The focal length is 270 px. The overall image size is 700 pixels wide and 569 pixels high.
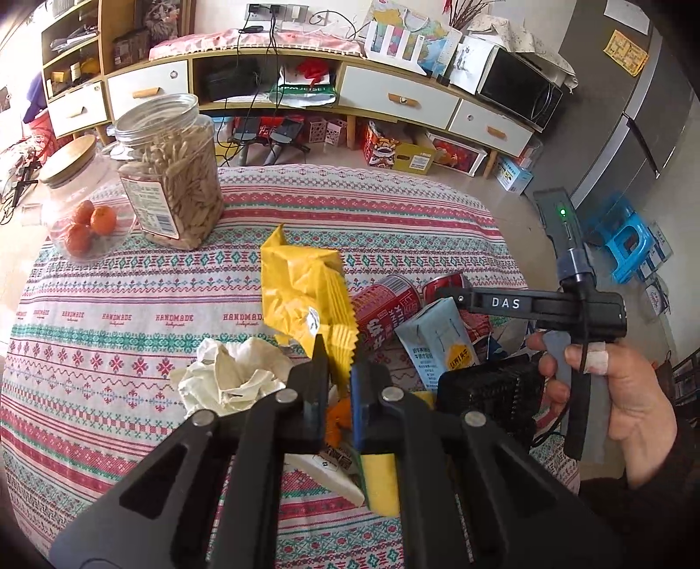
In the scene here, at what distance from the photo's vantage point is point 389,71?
2.427 ft

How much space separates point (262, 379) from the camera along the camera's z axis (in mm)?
149

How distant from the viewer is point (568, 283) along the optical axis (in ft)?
0.43

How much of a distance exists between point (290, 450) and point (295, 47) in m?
1.02

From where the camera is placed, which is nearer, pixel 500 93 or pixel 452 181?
pixel 500 93

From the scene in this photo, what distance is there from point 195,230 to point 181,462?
249mm

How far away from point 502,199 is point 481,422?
1.42m

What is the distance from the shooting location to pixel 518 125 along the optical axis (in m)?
0.90

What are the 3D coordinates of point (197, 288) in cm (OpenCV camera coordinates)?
(-13.9, 1.2, 23.9)

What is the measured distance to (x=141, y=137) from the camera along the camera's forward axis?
15.6cm

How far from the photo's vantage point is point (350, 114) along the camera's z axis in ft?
3.00

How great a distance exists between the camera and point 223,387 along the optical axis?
0.14 m

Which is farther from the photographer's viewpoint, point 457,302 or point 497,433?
point 457,302

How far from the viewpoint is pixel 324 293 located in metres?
0.11

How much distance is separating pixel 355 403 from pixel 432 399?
129 mm

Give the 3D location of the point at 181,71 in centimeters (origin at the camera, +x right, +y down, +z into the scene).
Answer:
(-54.2, -70.4, 60.4)

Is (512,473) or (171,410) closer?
(512,473)

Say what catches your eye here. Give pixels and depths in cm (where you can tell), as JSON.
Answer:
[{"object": "yellow sponge", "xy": [380, 482], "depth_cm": 13.0}, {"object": "blue milk carton", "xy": [438, 345], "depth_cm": 19.1}, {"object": "patterned tablecloth", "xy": [131, 349], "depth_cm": 18.8}, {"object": "crumpled yellow snack wrapper", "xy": [301, 291]}, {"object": "red cans", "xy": [384, 313], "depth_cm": 21.8}]
